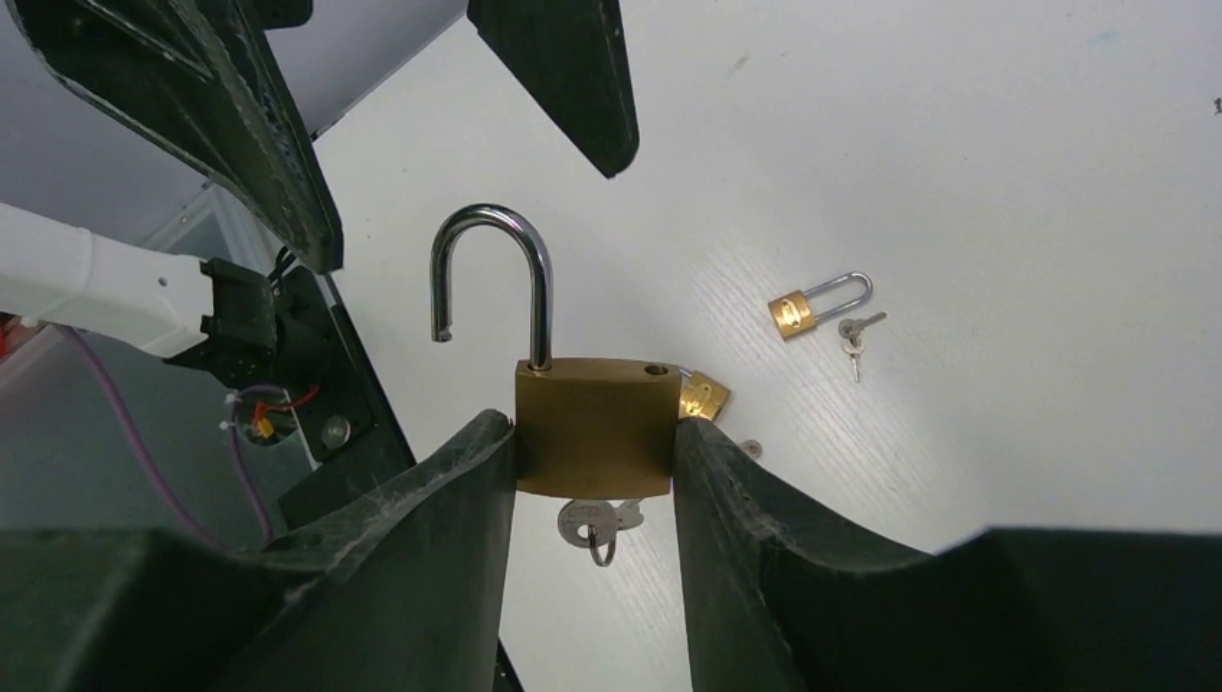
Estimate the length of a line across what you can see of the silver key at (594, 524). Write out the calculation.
Physical size ≈ 1.6 cm
Opposite edges: (558, 524), (617, 524)
Apparent size = 617 - 558 = 59 px
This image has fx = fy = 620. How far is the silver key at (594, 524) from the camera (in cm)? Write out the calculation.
Distance = focal length * physical size / apparent size = 620 * 1.6 / 59 = 16.8 cm
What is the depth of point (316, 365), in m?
0.569
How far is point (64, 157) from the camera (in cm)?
60.7
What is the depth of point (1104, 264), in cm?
40.8
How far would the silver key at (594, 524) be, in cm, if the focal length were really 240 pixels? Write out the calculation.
Distance = focal length * physical size / apparent size = 240 * 1.6 / 59 = 6.5 cm
